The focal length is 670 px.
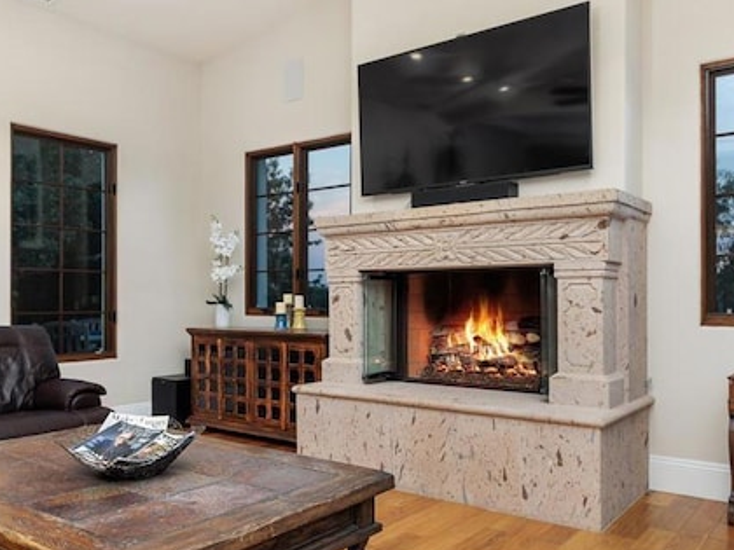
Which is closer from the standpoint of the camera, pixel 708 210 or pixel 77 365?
pixel 708 210

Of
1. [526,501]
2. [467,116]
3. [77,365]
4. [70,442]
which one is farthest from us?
[77,365]

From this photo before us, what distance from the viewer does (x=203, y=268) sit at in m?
6.43

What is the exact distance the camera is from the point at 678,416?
395 cm

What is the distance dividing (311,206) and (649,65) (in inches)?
111

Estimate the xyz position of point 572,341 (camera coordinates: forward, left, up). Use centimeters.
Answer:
(361, -110, -36)

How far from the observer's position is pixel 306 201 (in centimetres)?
579

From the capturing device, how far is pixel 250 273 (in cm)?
612

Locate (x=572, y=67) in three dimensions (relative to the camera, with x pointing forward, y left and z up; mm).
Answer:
(3851, -1152, 1166)

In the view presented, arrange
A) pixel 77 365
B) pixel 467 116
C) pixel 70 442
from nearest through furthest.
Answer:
pixel 70 442 < pixel 467 116 < pixel 77 365

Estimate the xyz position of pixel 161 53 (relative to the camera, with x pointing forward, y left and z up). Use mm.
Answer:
(6124, 1880, 2023)

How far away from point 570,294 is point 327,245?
1.71 meters

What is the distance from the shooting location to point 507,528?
334cm

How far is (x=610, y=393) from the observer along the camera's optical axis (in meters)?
3.50

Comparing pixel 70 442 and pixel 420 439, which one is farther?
pixel 420 439

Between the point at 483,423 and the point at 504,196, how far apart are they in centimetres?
135

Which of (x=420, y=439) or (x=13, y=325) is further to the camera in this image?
(x=13, y=325)

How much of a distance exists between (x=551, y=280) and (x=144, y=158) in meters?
3.89

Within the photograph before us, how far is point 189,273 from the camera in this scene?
6.33 meters

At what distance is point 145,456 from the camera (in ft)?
7.29

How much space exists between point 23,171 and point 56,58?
0.96 m

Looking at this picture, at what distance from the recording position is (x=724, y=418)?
3.81 metres

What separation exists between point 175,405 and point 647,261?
12.7ft
